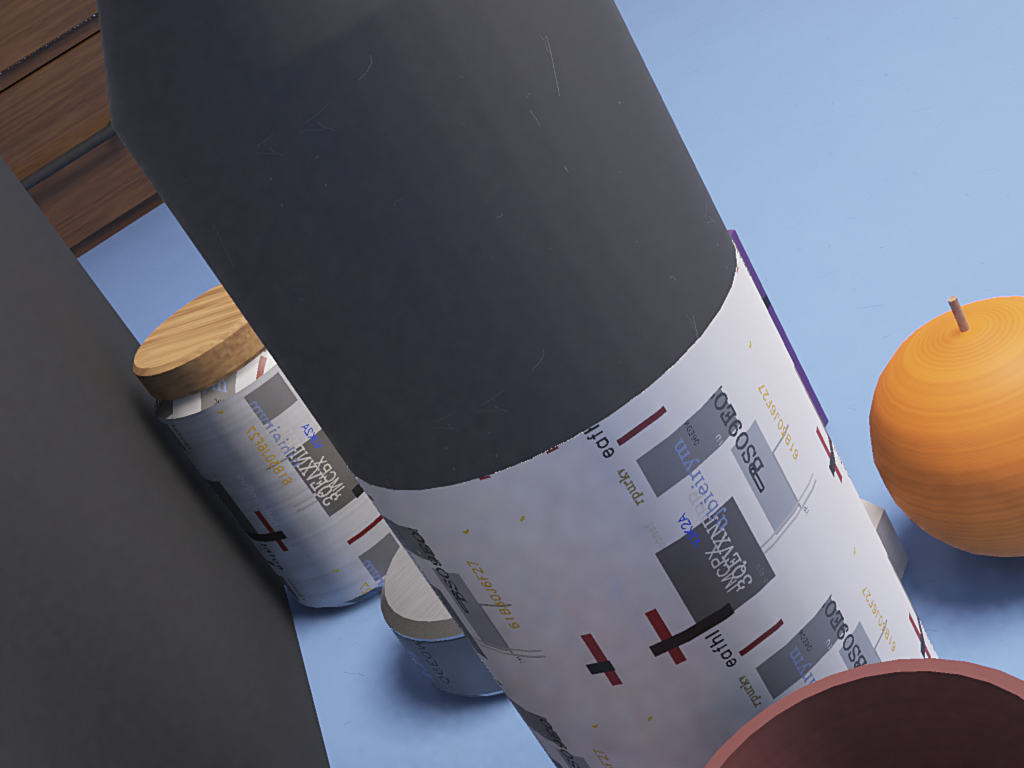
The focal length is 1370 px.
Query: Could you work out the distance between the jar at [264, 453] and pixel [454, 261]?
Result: Around 11.8 inches
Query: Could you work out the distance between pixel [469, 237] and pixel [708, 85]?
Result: Around 25.8 inches
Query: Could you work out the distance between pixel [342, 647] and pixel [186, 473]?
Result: Around 3.6 inches
